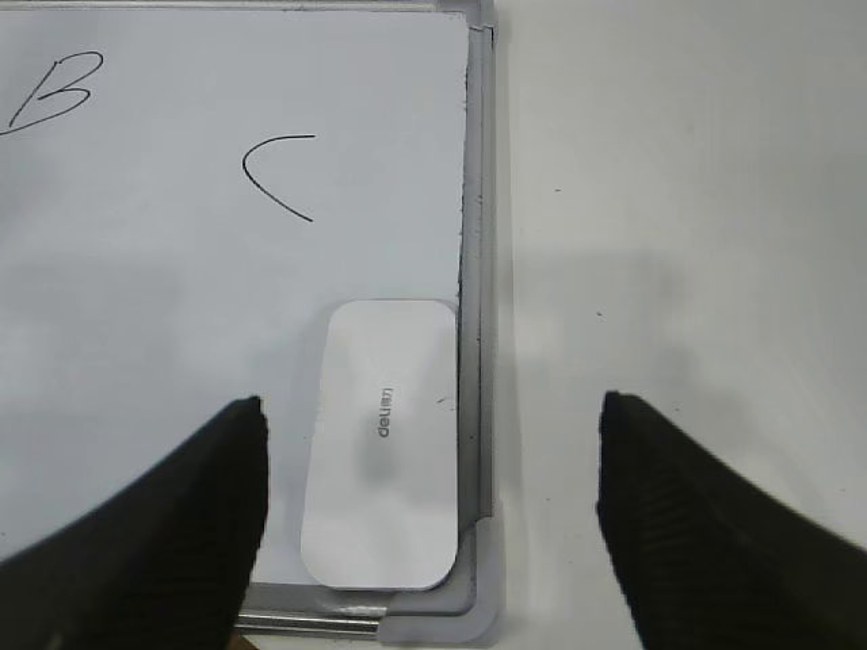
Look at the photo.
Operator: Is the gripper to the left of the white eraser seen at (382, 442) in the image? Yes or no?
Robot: No.
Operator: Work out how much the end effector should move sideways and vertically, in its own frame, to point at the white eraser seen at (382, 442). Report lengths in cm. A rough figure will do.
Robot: It's 2 cm to the left and 9 cm down.
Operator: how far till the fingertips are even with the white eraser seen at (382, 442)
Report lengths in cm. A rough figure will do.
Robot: 12 cm along the approach axis.
